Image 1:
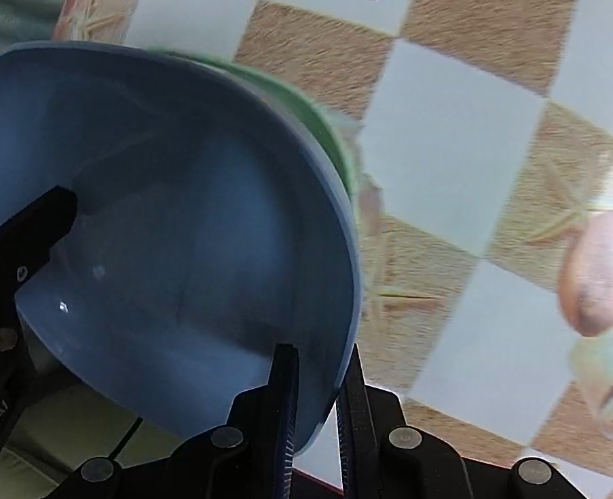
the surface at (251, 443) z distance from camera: 0.080 meters.
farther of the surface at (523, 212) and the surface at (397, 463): The surface at (523, 212).
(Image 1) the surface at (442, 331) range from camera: 0.218 meters.
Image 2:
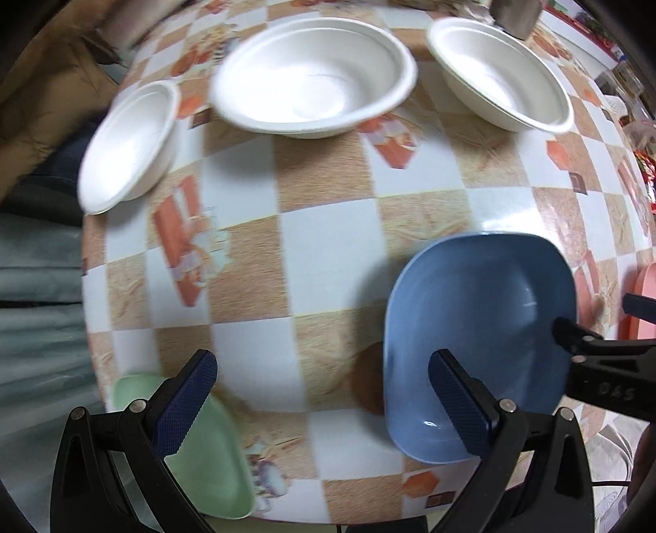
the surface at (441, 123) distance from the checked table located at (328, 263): 0.139 meters.
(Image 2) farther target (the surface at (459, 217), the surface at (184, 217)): The surface at (184, 217).
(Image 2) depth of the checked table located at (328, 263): 0.160 meters.
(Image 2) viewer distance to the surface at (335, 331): 0.158 meters.
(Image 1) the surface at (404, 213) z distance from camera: 0.213 meters.
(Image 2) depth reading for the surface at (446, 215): 0.149 meters.
